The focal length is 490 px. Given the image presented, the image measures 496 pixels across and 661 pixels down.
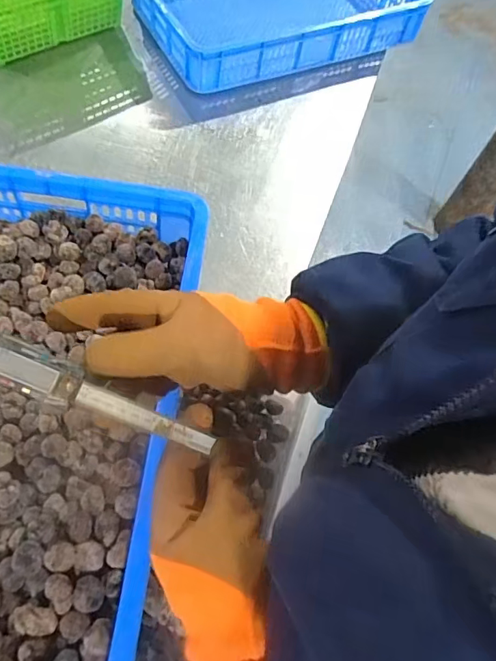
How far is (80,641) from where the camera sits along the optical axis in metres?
0.413

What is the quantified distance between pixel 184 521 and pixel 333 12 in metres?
1.293

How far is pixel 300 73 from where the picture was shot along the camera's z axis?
1039mm

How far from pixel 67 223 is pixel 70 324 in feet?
0.978

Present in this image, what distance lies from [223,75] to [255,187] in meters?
0.273

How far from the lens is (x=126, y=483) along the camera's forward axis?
0.462 m

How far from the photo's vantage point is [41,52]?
3.161 feet

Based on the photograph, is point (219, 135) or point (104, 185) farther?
point (219, 135)

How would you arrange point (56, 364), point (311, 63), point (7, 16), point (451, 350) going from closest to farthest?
point (451, 350) < point (56, 364) < point (7, 16) < point (311, 63)

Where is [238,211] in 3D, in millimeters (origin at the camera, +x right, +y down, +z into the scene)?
(-19, -210, 849)

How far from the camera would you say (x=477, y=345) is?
20.9 centimetres

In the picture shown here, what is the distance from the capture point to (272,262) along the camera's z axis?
81.1 cm

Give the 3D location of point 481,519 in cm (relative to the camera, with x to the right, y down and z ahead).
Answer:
(8.3, 6.7, 18.8)

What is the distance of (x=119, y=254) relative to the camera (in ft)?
1.936

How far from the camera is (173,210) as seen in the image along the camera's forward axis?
0.592 metres

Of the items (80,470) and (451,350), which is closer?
(451,350)

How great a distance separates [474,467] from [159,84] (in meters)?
0.993

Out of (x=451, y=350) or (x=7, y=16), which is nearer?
(x=451, y=350)

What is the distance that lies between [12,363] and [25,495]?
24.0 cm

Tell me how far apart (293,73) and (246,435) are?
0.800 metres

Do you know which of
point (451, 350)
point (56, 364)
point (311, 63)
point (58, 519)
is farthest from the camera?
point (311, 63)

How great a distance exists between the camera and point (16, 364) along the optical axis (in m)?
0.290

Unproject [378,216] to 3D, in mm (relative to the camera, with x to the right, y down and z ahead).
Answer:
(468, -419, 1806)
